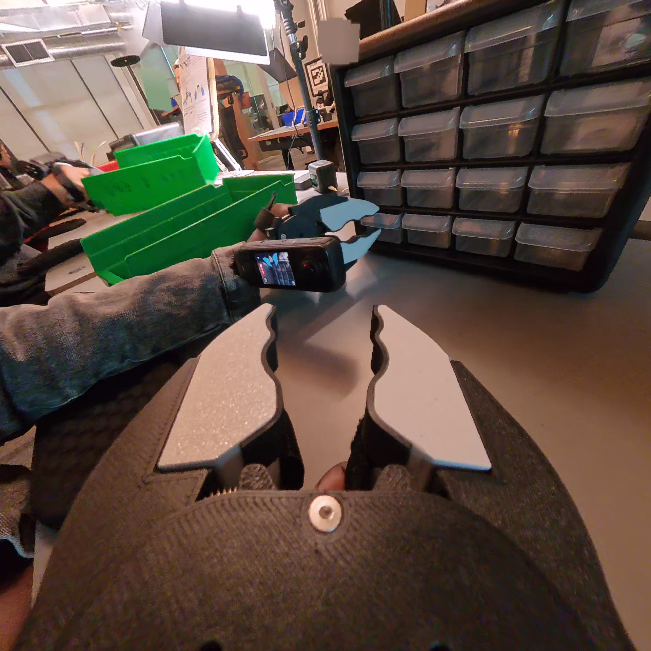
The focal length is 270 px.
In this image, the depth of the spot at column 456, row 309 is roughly 11 in.
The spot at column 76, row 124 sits 195 in from the camera.
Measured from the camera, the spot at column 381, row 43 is 9 in away.
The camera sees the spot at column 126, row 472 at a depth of 2 in.
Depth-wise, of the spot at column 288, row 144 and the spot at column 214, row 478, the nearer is the spot at column 214, row 478.
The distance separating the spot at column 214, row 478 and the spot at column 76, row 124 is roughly 298 in.
